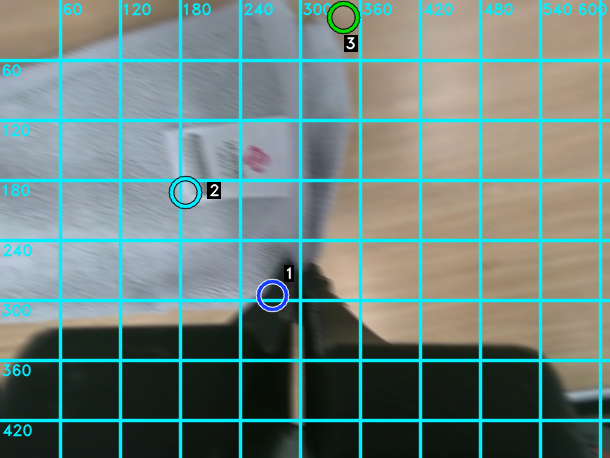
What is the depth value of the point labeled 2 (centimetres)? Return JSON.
{"estimate_cm": 16.7}

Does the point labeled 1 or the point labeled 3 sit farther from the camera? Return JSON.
{"estimate": "point labeled 3"}

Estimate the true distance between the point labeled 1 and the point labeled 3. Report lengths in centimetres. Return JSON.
{"estimate_cm": 9.7}

